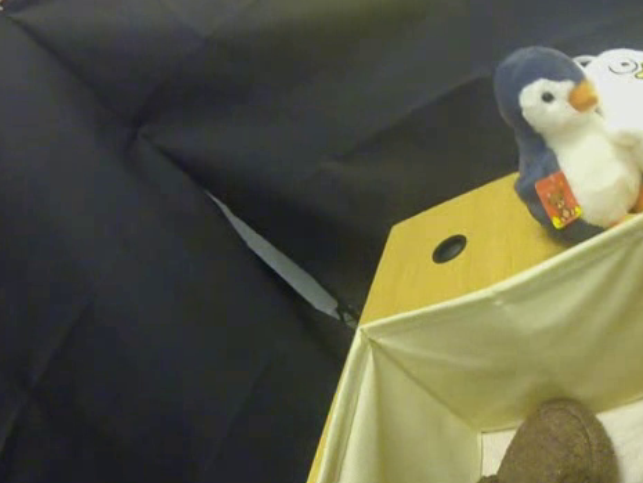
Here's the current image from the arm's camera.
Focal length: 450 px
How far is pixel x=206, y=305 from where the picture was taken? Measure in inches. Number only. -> 33.2
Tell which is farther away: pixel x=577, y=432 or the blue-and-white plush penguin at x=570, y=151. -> blue-and-white plush penguin at x=570, y=151
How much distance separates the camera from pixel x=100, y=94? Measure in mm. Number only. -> 866
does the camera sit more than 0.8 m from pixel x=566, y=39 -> no
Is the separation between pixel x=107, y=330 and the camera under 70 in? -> yes
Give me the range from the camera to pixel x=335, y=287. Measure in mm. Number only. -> 1103
